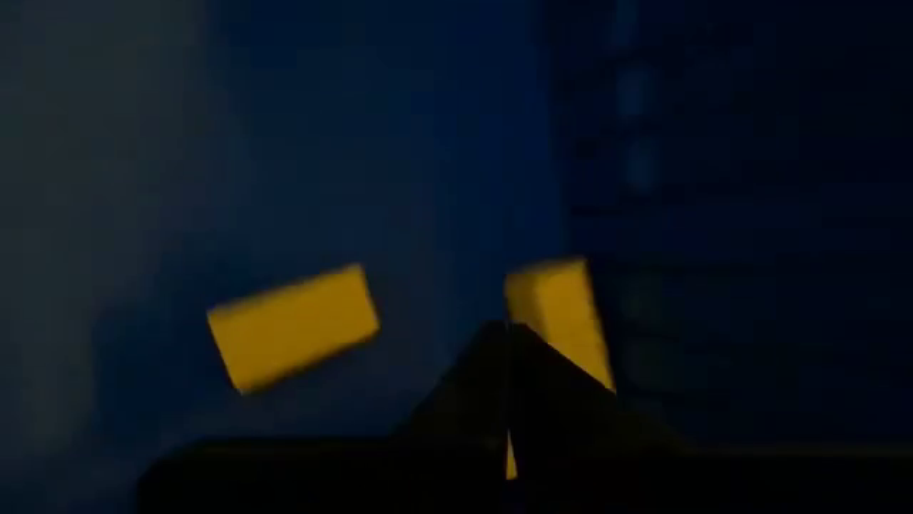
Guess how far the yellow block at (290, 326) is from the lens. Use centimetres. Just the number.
17.8
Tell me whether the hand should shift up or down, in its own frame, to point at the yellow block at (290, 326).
down
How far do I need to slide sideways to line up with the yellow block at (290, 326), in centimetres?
7.6 left
